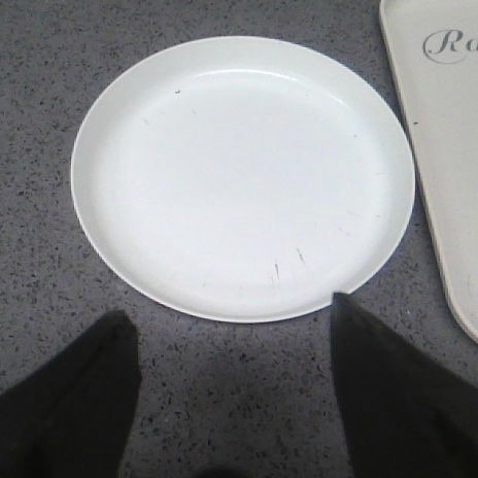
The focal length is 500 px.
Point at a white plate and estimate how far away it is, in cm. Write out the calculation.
Position in the image: (243, 170)
Opposite edges: (71, 179), (413, 179)
Apparent size = 413 − 71 = 342 px
Physical size ≈ 18.2 cm
Distance = focal length × physical size / apparent size = 500 × 18.2 / 342 = 26.6 cm
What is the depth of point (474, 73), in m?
0.330
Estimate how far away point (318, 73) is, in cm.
31.4
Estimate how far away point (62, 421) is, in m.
0.079
